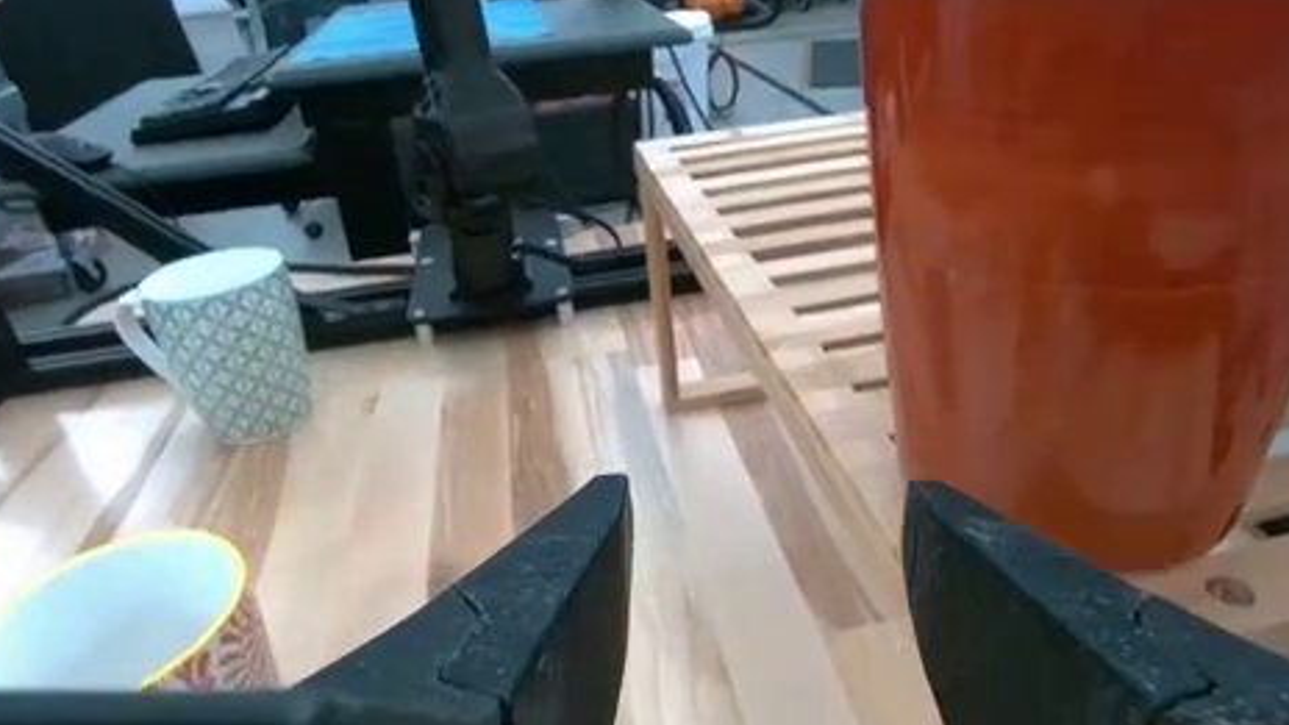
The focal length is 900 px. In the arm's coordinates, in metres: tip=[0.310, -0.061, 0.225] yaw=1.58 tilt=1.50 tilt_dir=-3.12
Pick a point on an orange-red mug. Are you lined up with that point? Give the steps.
Orange-red mug: at (1140, 56)
Going straight down, the gripper lands: below the picture
Gap right in the picture ≈ 0.061 m
Gap up in the picture ≈ 0.052 m
Picture right, in the arm's axes = (cos(yaw), sin(yaw)) = (cos(1.58), sin(1.58)) = (-0.009, 1.000)
Picture up, in the arm's axes = (-sin(yaw), cos(yaw)) = (-1.000, -0.009)
Move = gap right * picture right + gap up * picture up = 0.061 * (-0.009, 1.000) + 0.052 * (-1.000, -0.009) = (-0.053, 0.061) m
Target = tip + move = (0.310, -0.061) + (-0.053, 0.061) = (0.257, 0.000) m
Distance to move = sqrt((-0.053)^2 + 0.061^2) = 0.081 m
Lined up (within 0.02 m)? 0.081 >= 0.02, so no
